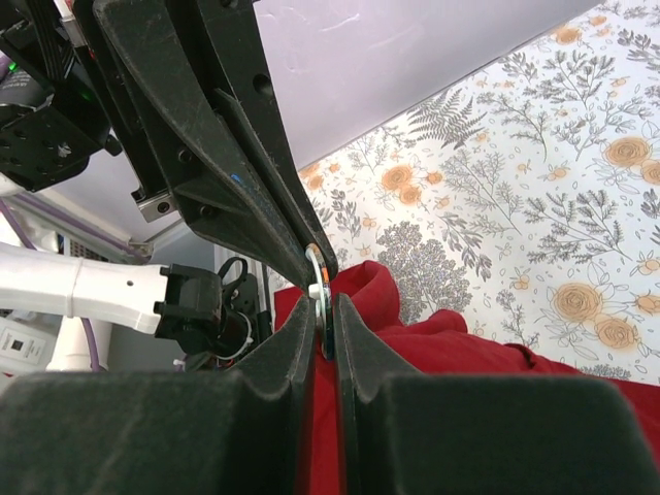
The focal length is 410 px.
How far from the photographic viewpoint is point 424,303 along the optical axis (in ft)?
1.492

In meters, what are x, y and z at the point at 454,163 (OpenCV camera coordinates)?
(0.163, -0.117, 0.534)

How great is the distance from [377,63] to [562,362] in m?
0.493

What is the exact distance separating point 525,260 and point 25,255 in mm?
508

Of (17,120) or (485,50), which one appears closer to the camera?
(17,120)

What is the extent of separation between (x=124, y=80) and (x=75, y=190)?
65.1 centimetres

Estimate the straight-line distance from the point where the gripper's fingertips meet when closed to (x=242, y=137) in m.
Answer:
0.073

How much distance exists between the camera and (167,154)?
172 millimetres

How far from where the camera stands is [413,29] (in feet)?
1.949

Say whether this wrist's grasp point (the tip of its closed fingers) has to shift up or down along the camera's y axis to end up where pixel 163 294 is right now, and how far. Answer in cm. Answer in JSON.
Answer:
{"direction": "down", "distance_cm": 2.7}

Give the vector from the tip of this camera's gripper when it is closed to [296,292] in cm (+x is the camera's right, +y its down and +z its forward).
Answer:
(-4.4, 3.5, 39.7)

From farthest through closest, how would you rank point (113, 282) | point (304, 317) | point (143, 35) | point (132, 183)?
point (132, 183), point (113, 282), point (143, 35), point (304, 317)

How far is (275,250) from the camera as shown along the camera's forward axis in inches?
6.34

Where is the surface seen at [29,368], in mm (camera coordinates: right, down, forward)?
(-511, 198, 680)

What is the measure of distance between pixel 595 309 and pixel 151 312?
43.9cm

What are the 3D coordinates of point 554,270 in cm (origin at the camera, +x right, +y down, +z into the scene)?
(22.5, 1.9, 40.4)

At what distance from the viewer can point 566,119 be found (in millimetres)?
484

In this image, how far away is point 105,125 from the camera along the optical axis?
249 mm

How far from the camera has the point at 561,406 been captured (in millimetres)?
32

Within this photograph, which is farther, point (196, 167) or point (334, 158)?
point (334, 158)

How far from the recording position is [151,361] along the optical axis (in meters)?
0.628

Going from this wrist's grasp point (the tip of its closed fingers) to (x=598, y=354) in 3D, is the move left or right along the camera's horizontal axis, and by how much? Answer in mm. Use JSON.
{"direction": "right", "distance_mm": 236}

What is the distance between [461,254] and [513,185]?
4.14 inches

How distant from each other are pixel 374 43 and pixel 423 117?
0.131 metres

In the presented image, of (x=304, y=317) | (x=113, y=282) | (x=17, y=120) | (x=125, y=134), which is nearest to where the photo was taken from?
(x=304, y=317)

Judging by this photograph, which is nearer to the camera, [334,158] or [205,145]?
[205,145]

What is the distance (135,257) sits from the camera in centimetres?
77.4
